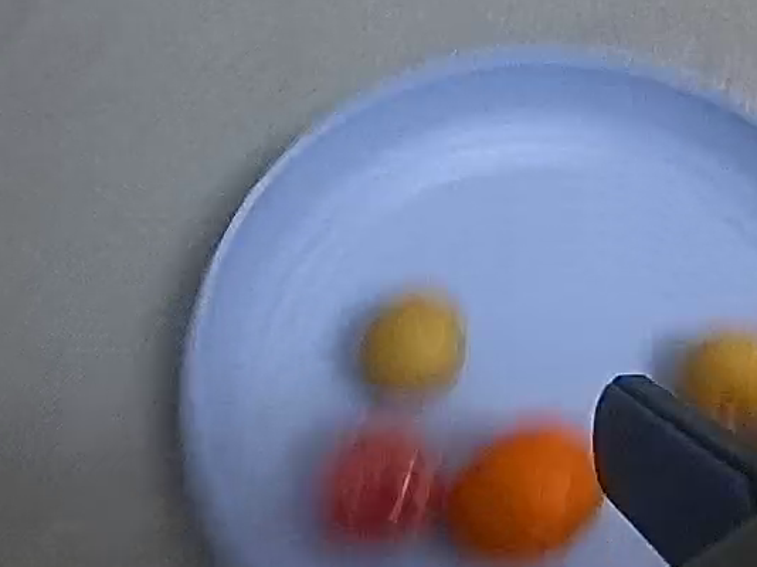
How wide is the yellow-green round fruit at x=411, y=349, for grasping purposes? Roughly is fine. 3 centimeters.
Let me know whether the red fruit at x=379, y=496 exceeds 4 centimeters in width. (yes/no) No.
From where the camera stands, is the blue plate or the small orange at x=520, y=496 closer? The small orange.
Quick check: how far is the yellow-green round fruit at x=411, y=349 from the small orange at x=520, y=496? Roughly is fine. 5 centimeters.
